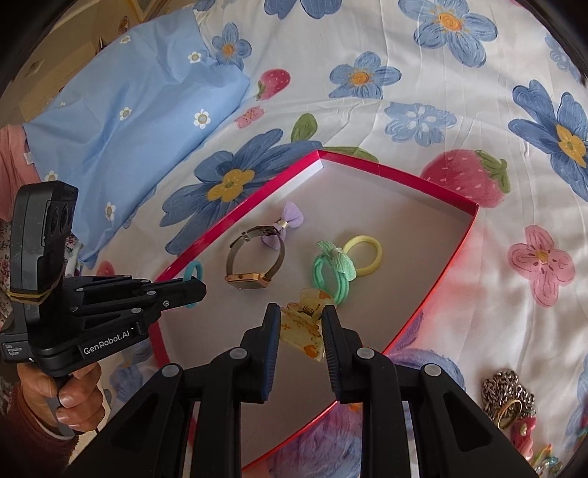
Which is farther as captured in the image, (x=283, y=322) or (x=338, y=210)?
(x=338, y=210)

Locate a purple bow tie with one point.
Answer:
[289,217]

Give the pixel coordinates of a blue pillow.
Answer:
(121, 110)

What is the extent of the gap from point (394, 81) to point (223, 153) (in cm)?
36.2

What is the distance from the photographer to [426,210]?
19.1 cm

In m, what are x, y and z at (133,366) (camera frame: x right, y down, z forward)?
(-0.161, 0.111, 0.155)

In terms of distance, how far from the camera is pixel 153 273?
258mm

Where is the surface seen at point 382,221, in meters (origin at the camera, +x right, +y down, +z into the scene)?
(0.079, -0.029, 0.204)

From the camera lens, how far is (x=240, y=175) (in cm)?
34.1

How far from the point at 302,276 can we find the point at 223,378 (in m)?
0.140

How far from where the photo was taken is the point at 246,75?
1.603 ft

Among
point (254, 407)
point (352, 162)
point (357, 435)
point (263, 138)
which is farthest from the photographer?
point (263, 138)

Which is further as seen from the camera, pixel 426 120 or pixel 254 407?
pixel 426 120

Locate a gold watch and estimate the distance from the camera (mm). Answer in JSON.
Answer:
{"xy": [248, 281], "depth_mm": 189}

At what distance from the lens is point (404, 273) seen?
0.544ft

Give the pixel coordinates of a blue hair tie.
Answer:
(190, 269)

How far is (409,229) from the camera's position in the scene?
0.187 metres

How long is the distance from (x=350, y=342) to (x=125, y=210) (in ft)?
1.791

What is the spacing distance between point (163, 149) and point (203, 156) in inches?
4.62

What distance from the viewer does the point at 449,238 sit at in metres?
0.166

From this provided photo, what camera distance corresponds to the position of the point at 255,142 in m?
0.387
